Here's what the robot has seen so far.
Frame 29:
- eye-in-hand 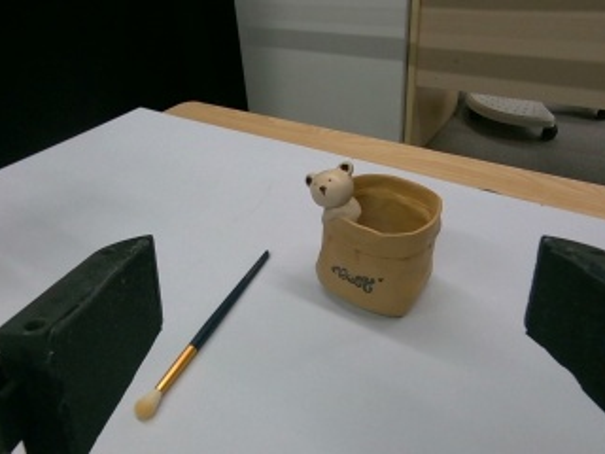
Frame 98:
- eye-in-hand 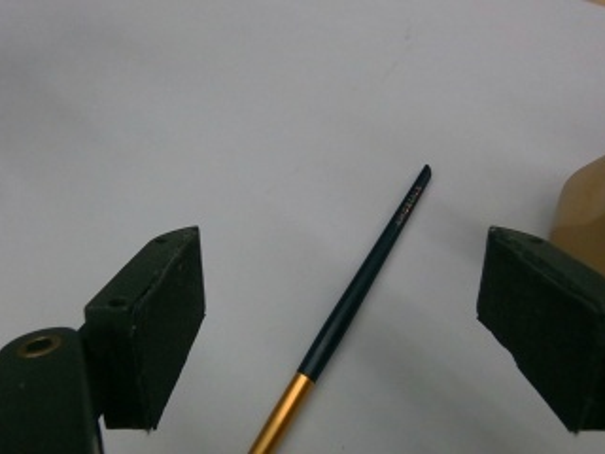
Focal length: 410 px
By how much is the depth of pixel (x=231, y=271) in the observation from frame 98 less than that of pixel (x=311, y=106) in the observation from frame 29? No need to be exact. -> 161 centimetres
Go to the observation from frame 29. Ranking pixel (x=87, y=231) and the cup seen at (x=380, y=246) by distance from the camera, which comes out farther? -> pixel (x=87, y=231)
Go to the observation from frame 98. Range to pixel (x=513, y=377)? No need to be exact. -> 14 centimetres
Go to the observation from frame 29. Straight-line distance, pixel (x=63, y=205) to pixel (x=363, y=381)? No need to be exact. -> 38 centimetres
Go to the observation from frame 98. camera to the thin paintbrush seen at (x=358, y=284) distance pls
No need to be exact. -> 16 centimetres
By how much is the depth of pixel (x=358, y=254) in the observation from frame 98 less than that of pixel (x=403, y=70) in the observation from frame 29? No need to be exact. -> 129 centimetres
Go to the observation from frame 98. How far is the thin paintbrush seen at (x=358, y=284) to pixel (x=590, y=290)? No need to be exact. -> 9 centimetres
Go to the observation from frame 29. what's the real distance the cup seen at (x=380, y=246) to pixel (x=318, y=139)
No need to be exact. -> 35 centimetres
